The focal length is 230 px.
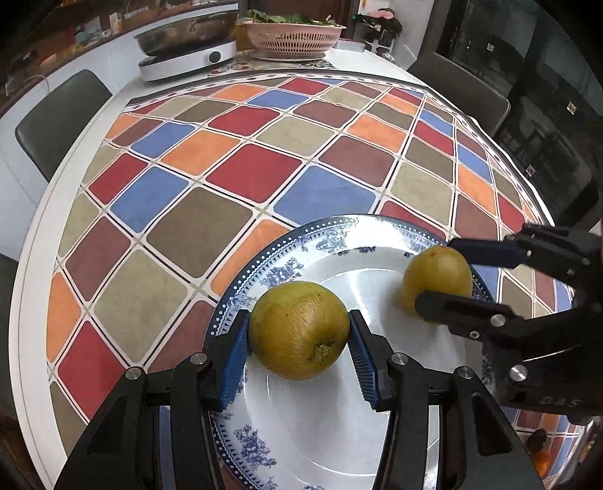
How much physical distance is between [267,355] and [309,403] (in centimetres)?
5.3

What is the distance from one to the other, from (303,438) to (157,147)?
0.315 m

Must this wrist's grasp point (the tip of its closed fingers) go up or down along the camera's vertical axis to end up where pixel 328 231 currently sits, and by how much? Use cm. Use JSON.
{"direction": "up", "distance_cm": 5.2}

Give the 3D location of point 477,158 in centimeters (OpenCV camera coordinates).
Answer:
(29.5, -16.2, 27.4)

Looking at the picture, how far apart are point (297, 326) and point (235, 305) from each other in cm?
5.4

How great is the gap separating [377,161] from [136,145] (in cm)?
29.9

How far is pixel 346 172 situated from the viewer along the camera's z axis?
8.21 inches

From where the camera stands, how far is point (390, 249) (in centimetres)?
16.0

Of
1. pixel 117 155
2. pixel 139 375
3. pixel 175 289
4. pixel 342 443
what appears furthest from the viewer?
pixel 117 155

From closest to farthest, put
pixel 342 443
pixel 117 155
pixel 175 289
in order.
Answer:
pixel 342 443 → pixel 175 289 → pixel 117 155

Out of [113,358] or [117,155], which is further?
[117,155]

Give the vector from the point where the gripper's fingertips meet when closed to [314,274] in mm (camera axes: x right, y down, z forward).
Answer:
(10, -23, 18)

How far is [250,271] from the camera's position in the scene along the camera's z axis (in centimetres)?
14.0

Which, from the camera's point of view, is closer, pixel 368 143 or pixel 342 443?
pixel 342 443

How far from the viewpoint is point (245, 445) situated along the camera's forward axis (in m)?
0.093

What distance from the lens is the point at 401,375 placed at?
65mm

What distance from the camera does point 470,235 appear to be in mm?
188

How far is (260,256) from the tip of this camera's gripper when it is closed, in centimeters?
4.4

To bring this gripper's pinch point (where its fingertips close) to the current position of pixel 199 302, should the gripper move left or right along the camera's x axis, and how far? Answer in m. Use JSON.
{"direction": "left", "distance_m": 0.066}

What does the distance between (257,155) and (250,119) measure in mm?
81

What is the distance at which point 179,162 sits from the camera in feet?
0.672

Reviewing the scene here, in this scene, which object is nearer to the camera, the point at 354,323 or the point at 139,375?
the point at 139,375

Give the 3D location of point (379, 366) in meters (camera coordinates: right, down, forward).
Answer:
(0.029, 0.039, 0.073)

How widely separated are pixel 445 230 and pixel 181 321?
0.232 metres

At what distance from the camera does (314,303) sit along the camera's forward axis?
0.098 meters

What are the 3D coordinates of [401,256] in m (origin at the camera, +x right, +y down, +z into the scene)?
(0.075, 0.000, 0.159)

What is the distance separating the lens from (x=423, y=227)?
18.6 centimetres
